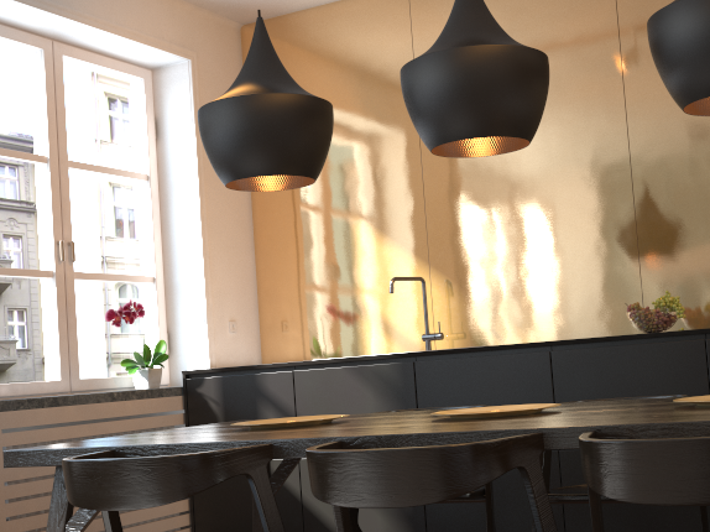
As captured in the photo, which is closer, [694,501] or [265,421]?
[694,501]

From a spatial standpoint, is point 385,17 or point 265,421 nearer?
point 265,421

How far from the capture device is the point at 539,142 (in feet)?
17.2

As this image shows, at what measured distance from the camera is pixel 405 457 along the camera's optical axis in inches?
83.3

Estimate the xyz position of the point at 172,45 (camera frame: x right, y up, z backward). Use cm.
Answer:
(-92, 112, -561)

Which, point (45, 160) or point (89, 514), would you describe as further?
point (45, 160)

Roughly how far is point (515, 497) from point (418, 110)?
212 cm

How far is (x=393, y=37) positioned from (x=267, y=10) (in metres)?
0.75

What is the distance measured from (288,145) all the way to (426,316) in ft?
7.55

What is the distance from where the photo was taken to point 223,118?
3.20 meters

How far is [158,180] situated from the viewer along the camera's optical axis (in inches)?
229

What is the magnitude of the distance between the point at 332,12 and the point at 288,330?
171cm

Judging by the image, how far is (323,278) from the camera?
5.83 meters

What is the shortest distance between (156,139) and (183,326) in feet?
3.28

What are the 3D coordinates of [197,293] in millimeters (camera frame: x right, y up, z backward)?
(-805, -144, -5644)

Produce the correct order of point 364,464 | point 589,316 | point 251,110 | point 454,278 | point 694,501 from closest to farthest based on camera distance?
point 694,501 < point 364,464 < point 251,110 < point 589,316 < point 454,278

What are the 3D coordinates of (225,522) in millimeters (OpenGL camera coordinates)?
(-613, -1220, -5207)

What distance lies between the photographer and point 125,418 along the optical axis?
17.2ft

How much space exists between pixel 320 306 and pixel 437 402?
132 centimetres

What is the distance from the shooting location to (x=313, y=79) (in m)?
5.91

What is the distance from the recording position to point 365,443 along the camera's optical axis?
248 cm

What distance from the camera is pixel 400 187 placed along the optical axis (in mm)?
5618

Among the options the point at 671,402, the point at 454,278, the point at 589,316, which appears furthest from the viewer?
the point at 454,278
